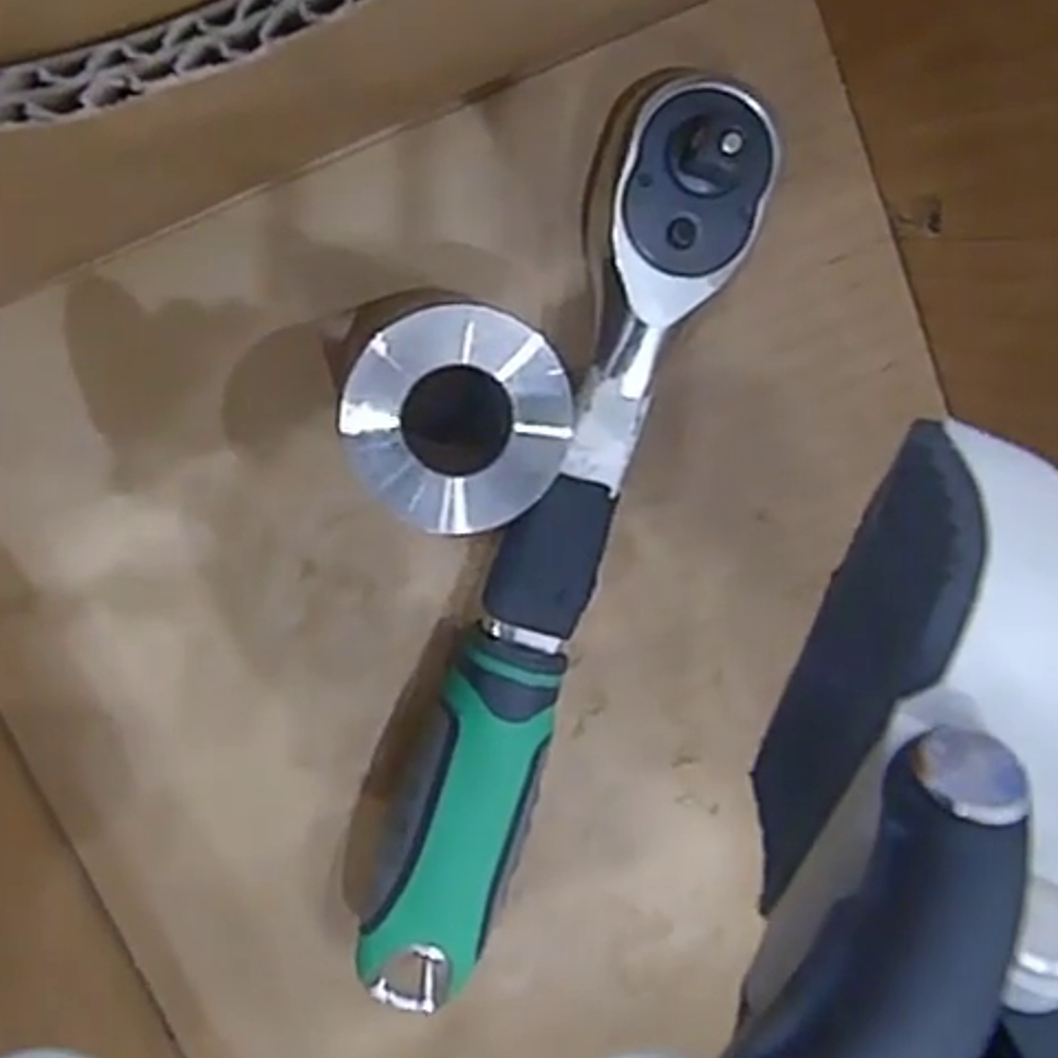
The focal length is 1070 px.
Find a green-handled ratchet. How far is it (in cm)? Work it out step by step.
Location: (684, 177)
Edges: (409, 1009), (718, 80)
Apparent span = √((718 − 409)² + (1009 − 80)²) = 979 px
Physical span ≈ 20.5 cm
Distance = focal length × physical span / apparent span = 1070 × 20.5 / 979 = 22.4 cm
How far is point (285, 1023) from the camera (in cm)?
25.6
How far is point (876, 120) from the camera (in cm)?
22.1
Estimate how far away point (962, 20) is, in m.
0.181
